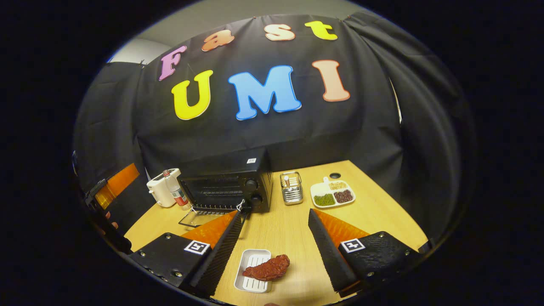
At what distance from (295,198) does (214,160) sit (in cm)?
39.4

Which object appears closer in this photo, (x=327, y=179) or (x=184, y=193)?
(x=184, y=193)

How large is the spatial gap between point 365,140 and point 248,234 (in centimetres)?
77.7

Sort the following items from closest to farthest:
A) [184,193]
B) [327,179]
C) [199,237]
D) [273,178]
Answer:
[199,237] → [184,193] → [327,179] → [273,178]

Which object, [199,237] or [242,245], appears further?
[242,245]

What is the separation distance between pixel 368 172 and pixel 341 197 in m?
0.46

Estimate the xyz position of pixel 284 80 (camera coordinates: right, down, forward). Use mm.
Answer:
(61, -449, 611)

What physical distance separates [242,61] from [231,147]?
1.910 ft

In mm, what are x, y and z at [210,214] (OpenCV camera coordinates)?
(-255, 270, 463)

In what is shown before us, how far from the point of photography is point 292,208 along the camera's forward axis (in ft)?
1.47

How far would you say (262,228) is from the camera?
0.37 metres

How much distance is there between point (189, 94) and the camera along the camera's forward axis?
64.2cm

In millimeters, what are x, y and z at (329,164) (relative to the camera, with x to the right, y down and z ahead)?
(317, 57, 728)

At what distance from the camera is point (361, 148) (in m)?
0.68

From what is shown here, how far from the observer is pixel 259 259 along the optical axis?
237 mm

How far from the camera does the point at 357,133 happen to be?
65.8 cm

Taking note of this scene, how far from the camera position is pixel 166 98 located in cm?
63.7

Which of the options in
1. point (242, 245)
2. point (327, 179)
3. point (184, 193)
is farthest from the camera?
point (327, 179)

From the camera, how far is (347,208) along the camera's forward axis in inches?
14.58

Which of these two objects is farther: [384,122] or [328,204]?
[384,122]

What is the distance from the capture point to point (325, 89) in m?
0.61

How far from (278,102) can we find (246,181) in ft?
1.57

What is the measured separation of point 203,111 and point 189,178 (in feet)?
1.53
